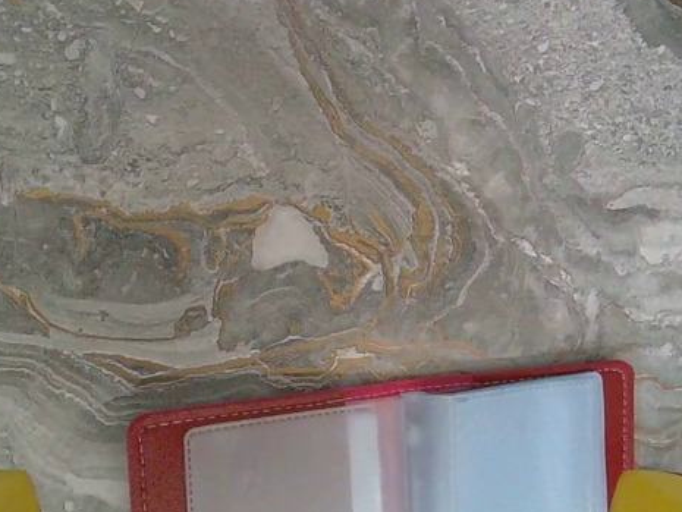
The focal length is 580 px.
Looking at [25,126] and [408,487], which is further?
[408,487]

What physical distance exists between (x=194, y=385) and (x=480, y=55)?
0.13 m

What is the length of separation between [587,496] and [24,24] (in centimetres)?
21.2

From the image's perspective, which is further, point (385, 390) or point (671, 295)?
point (671, 295)

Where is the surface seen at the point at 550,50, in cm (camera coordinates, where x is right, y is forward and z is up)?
(6.6, 18.7, 6.4)

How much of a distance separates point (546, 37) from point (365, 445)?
0.450 feet

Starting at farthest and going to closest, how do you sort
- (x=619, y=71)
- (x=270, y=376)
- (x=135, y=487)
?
(x=619, y=71) → (x=270, y=376) → (x=135, y=487)

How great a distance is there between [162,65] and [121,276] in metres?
0.06

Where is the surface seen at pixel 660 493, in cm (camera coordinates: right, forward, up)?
(4.5, 8.1, -3.4)

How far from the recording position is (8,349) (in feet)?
0.45

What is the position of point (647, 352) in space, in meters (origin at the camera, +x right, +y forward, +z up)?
(0.105, 0.200, -0.034)

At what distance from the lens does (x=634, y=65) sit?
19.7cm

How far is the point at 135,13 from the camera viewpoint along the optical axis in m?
0.15

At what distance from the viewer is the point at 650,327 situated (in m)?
0.20

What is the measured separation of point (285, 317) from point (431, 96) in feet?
0.26

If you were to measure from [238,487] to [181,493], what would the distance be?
0.052 ft

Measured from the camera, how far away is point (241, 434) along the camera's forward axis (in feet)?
0.49

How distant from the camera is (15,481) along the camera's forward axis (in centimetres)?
8.4

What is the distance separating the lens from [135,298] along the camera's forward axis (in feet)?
0.48

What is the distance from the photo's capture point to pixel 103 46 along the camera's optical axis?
0.14 m

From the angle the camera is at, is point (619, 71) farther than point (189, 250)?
Yes

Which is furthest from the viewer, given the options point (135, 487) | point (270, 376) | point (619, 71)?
point (619, 71)

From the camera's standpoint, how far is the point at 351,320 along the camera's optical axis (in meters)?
0.17
